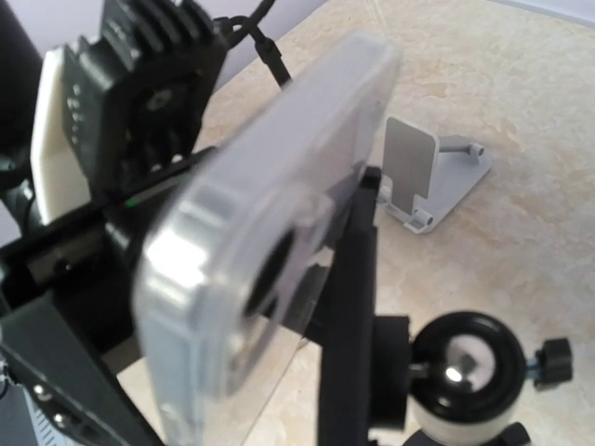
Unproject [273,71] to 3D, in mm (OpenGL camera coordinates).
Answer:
(-21, 169, -512)

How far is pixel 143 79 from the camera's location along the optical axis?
0.322 ft

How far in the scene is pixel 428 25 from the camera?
0.639 metres

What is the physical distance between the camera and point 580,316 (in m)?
0.347

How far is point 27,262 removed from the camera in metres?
0.144

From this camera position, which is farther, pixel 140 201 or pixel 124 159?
pixel 140 201

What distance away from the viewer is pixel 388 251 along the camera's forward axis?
0.460 m

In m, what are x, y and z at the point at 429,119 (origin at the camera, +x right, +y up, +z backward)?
(0.160, 0.121, -0.535)

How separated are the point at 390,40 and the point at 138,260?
0.603 metres

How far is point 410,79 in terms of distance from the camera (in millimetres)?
588

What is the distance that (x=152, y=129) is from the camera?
12.0cm

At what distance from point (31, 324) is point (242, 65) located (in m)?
0.752

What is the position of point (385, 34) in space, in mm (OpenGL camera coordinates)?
(136, 278, -665)

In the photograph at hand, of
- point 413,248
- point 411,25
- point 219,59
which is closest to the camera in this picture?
point 219,59

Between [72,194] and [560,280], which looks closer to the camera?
[72,194]

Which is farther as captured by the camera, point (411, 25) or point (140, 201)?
point (411, 25)

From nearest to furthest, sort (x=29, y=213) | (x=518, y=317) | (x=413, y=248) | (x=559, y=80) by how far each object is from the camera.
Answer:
(x=29, y=213) < (x=518, y=317) < (x=413, y=248) < (x=559, y=80)

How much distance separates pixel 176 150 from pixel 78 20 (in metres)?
0.613

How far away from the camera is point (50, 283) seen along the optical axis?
0.149 meters

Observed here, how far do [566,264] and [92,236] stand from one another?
378mm

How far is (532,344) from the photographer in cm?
35.3

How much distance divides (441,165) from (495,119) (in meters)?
0.087

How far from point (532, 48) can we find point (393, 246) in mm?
319
